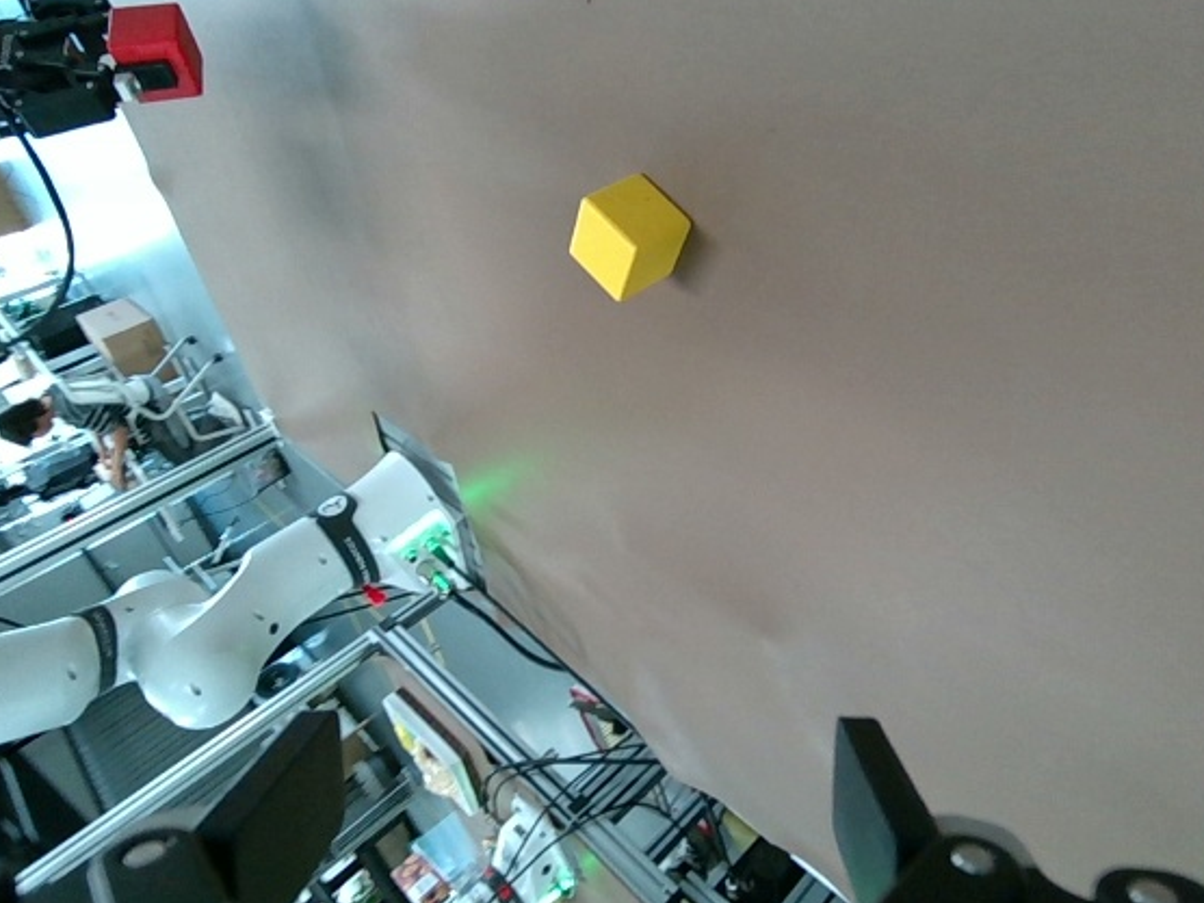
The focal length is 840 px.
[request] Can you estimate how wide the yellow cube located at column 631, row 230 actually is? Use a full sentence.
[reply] To grasp the yellow cube located at column 631, row 230, the gripper must open about 71 mm.
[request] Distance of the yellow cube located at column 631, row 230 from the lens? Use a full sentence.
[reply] Seen from the camera, the yellow cube located at column 631, row 230 lies at a depth of 494 mm.
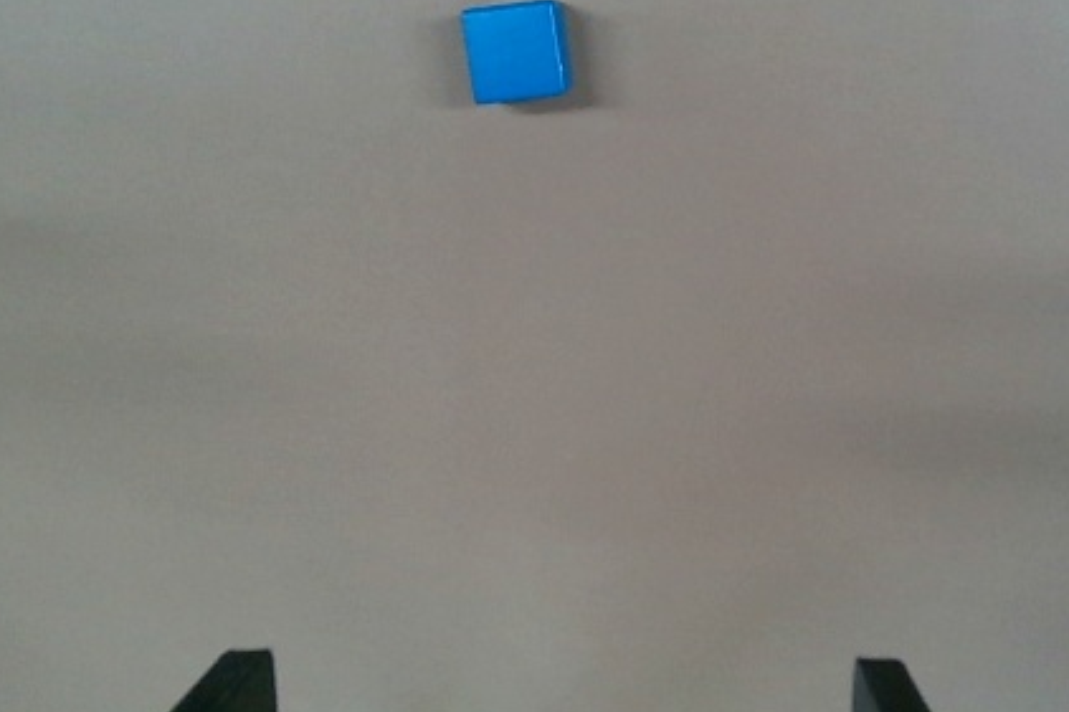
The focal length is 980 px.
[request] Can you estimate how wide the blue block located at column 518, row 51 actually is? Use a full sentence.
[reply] To grasp the blue block located at column 518, row 51, the gripper must open about 53 mm.
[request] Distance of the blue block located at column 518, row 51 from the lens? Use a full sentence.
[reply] Seen from the camera, the blue block located at column 518, row 51 lies at a depth of 521 mm.
